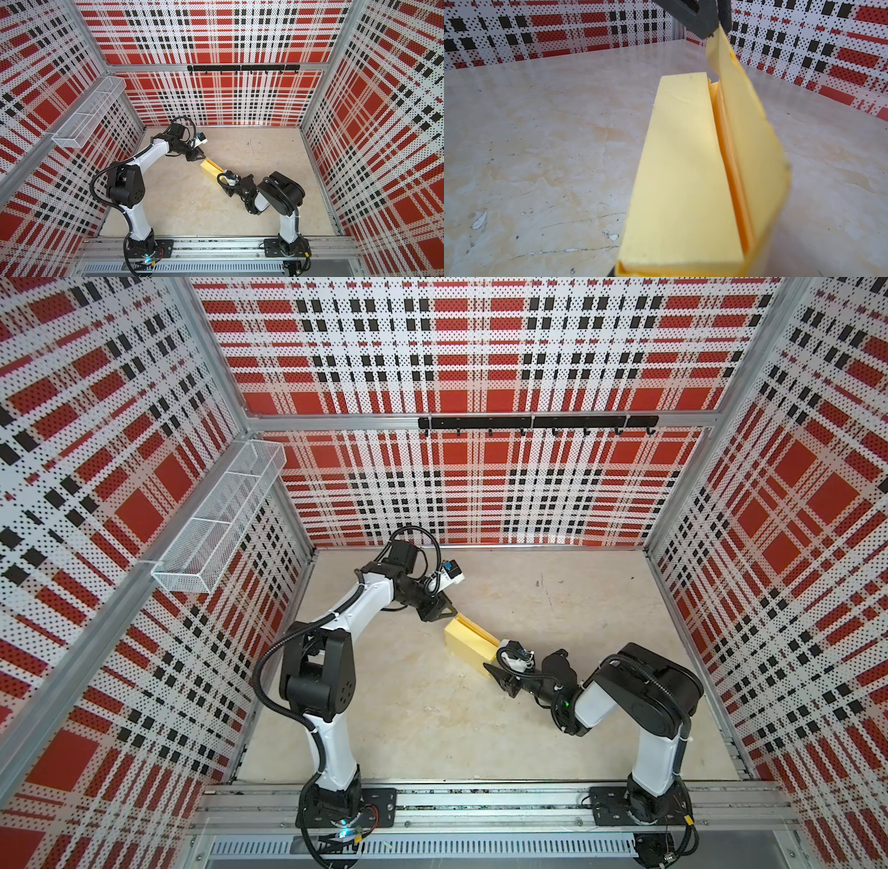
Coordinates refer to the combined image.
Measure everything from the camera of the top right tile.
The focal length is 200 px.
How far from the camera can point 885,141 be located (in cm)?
28.3

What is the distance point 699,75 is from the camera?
16.2cm

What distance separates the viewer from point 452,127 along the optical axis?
0.295 m

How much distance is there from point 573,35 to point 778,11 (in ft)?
1.734

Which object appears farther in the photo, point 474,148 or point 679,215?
point 474,148

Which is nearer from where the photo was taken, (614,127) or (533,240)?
(533,240)

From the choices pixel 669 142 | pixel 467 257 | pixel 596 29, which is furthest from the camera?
pixel 596 29

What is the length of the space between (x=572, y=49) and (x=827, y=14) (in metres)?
0.619

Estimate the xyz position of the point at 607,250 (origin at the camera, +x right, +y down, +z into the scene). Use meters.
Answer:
(-0.047, 0.086, 0.166)

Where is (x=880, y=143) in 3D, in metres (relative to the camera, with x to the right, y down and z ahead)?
(0.317, 0.007, 0.277)

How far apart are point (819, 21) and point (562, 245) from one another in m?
0.574

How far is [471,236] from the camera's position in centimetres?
17.6

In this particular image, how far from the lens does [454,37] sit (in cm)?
47.0

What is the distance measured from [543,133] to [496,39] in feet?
1.222

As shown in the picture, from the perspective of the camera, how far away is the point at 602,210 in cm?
19.5

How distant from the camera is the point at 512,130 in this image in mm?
292

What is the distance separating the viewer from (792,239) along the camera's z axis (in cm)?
17.0
